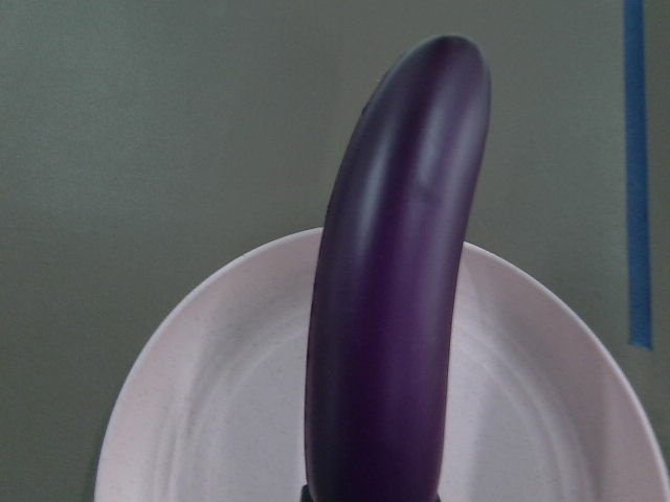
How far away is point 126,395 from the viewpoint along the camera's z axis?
0.687ft

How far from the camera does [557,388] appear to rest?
21.0 centimetres

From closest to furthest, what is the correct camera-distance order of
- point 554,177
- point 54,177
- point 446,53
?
1. point 446,53
2. point 554,177
3. point 54,177

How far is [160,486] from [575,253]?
221 mm

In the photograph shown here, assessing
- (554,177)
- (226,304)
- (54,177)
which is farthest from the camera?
(54,177)

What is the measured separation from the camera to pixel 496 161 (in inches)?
9.86

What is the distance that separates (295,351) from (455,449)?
8.4 centimetres

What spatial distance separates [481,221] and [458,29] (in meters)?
0.111

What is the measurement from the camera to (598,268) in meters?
0.234

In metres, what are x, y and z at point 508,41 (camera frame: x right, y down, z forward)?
(0.095, -0.117, 0.267)

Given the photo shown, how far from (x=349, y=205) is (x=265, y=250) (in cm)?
11.6

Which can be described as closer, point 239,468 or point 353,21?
point 239,468

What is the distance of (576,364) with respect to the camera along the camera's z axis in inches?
8.09

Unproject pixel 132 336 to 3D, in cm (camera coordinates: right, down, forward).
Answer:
(-10.3, 4.2, 24.7)

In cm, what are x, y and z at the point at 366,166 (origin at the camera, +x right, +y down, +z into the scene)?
(0.7, -1.9, 10.7)

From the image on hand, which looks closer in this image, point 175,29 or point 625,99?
point 625,99

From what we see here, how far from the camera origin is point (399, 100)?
116 mm

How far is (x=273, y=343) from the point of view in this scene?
0.233 meters

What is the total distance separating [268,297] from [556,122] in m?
0.173

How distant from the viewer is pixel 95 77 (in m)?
0.285

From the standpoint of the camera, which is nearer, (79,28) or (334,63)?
(334,63)

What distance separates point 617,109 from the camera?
0.251 m
